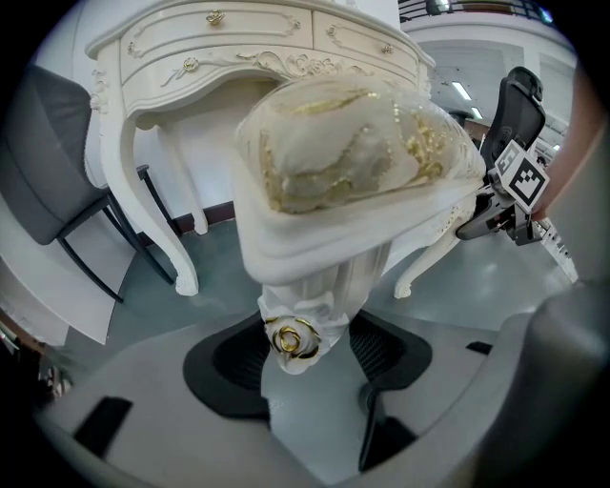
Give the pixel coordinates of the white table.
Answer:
(239, 49)

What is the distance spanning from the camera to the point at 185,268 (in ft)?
1.191

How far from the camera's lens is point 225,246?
579 millimetres

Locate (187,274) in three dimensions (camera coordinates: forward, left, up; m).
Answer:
(0.371, 0.380, -0.103)

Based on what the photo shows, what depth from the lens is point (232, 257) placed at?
532 millimetres

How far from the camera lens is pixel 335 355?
0.299m

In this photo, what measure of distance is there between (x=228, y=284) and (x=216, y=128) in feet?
2.081

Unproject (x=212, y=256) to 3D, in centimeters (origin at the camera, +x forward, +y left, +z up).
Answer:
(53.4, 39.7, -6.4)

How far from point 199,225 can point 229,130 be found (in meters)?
0.475

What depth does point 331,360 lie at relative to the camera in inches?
11.46

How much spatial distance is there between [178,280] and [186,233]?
0.424 meters

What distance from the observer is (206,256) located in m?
0.535

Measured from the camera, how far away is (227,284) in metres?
0.442

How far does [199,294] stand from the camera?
16.13 inches
